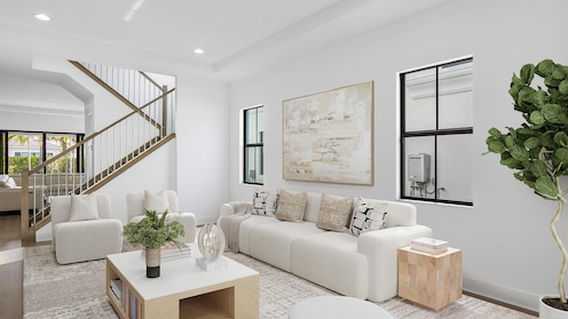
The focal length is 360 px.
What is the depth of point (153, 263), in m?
2.59
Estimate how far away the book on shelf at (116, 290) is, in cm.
289.8
